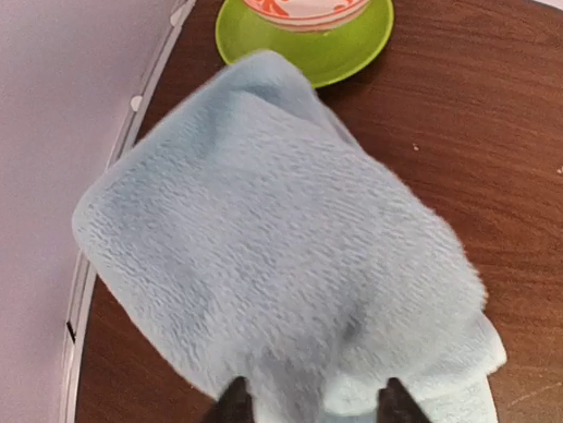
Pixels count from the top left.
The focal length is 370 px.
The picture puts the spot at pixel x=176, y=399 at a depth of 259 millimetres.
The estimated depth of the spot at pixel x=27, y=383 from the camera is 284 millimetres.
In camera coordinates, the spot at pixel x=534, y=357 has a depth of 208 millimetres.
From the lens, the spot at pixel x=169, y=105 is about 307 millimetres away.
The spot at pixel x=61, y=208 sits 317 millimetres from the camera.
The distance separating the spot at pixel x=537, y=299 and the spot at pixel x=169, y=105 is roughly 339 millimetres.
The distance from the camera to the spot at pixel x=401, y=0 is 281 millimetres.
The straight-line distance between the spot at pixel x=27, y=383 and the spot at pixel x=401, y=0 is 514 millimetres.
